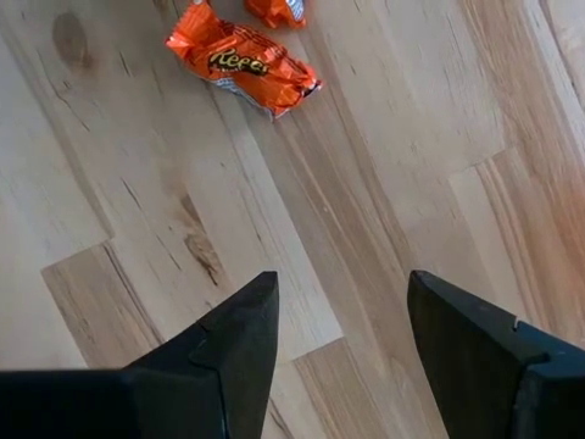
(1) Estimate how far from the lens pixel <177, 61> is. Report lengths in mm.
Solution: 211
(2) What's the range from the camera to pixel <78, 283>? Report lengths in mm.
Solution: 214
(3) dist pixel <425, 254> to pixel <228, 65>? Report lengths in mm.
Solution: 143
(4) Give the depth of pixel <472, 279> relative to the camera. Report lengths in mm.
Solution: 218
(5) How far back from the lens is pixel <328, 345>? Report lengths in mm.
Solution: 218
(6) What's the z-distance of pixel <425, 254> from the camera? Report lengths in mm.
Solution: 217
